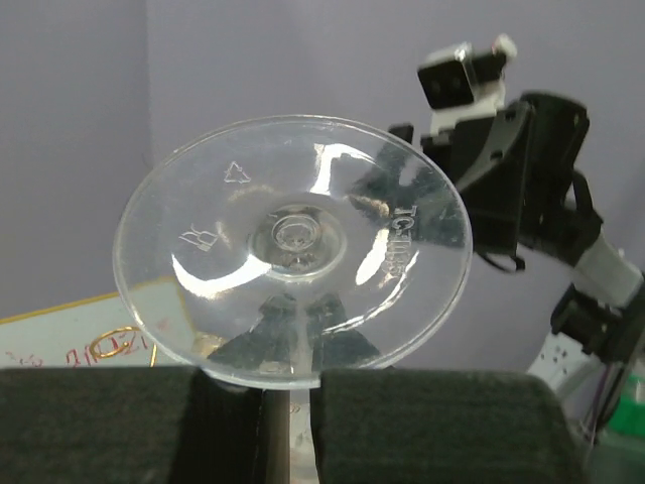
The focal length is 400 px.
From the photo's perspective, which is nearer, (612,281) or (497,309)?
(612,281)

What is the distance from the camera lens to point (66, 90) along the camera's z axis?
0.661 m

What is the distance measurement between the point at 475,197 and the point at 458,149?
0.051 m

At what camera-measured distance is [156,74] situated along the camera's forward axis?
0.829m

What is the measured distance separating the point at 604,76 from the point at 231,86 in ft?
2.160

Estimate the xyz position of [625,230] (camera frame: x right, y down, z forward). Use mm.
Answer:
(529, -29, 690)

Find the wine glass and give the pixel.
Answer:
[292, 242]

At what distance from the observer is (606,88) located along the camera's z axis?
0.626m

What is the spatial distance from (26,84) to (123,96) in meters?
0.202

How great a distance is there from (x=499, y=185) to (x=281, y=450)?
0.221 metres

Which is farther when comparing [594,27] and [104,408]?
[594,27]

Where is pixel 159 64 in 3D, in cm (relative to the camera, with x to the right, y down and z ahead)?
(-34.8, -38.3, 81.9)

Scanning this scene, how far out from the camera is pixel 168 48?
31.59 inches

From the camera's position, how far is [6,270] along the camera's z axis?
631 millimetres

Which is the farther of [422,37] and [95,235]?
[95,235]

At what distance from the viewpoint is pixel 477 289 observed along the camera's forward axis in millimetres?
806

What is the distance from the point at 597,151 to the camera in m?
0.660

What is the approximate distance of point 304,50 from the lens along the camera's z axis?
72.9 centimetres
